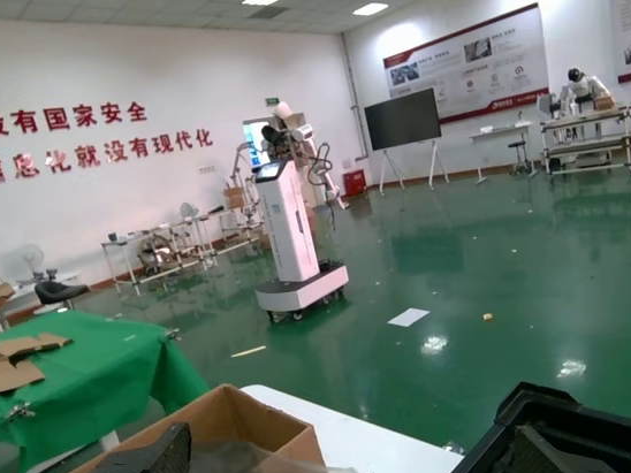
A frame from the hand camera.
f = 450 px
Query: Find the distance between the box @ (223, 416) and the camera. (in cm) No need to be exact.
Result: Approximately 77 cm.
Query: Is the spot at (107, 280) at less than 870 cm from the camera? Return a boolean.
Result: True
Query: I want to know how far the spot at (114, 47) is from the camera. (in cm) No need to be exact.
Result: Depth: 655 cm.
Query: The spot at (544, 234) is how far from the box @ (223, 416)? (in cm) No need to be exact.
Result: My estimate is 401 cm.
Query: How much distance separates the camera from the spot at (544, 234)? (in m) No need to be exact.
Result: Roughly 4.07 m from the viewpoint.
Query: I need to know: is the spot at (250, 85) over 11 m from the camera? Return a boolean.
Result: False
